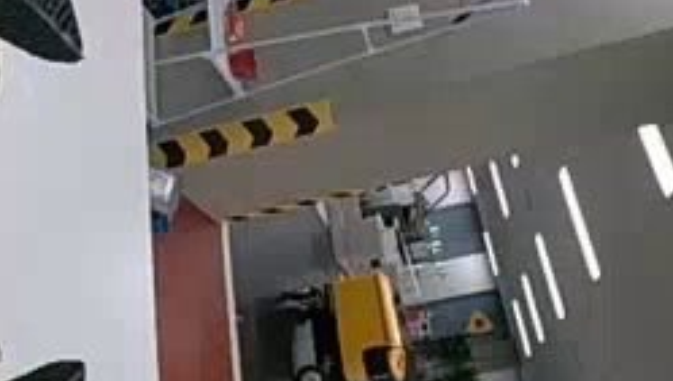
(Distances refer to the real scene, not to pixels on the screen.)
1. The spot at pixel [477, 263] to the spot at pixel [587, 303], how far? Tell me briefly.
About 5.98 meters.
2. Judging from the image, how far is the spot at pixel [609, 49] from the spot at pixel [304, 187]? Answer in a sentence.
My estimate is 1.44 meters.
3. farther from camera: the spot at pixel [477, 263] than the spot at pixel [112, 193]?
Yes
